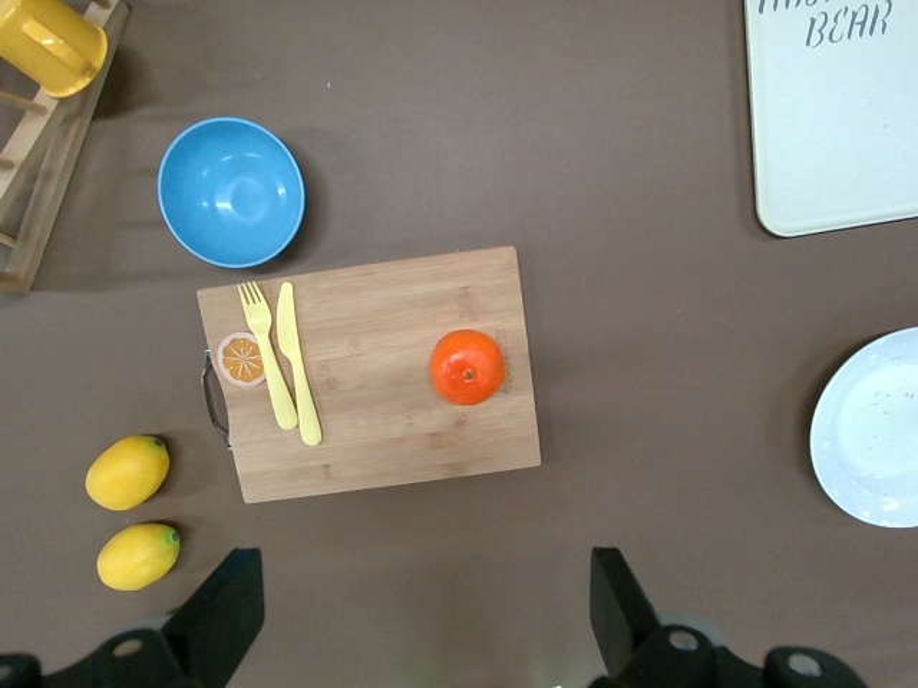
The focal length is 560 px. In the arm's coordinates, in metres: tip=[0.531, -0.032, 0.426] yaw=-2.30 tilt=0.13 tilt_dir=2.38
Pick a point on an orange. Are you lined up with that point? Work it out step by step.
Orange: pixel (466, 361)
Going straight down, the gripper lands at: (454, 323)
Gap right in the picture ≈ 0.012 m
Gap up in the picture ≈ -0.027 m
Picture right, in the arm's axes = (cos(yaw), sin(yaw)) = (cos(-2.30), sin(-2.30)) = (-0.666, -0.746)
Picture up, in the arm's axes = (-sin(yaw), cos(yaw)) = (0.746, -0.666)
Move = gap right × picture right + gap up × picture up = 0.012 × (-0.666, -0.746) + (-0.027) × (0.746, -0.666) = (-0.028, 0.009) m
New position = tip + move = (0.531, -0.032) + (-0.028, 0.009) = (0.503, -0.023) m
Length of the move = √((-0.028)² + 0.009²) = 0.029 m
Lined up (within 0.02 m)? 0.029 ≥ 0.02, so no
